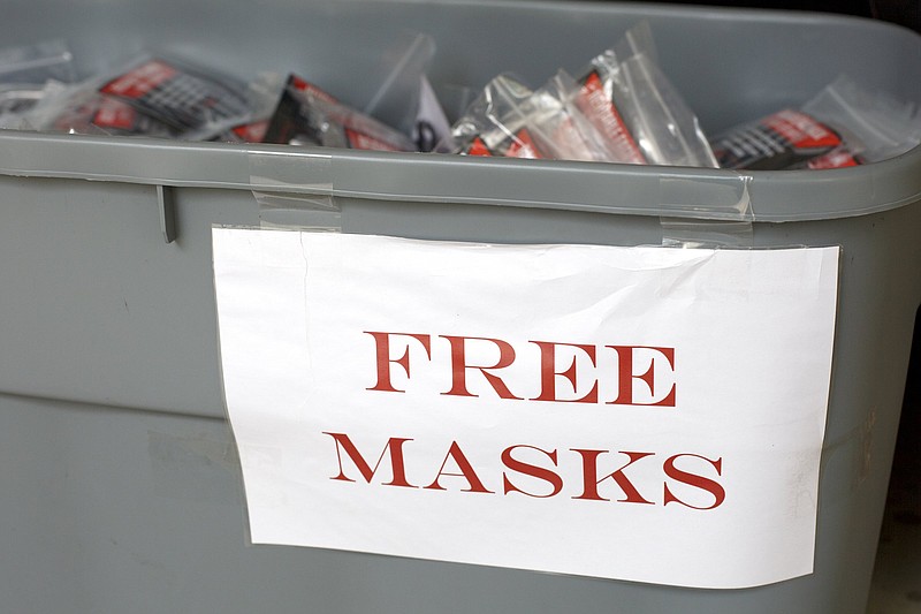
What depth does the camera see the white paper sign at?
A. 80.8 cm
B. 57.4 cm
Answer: A.
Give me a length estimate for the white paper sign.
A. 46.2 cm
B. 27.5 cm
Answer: B.
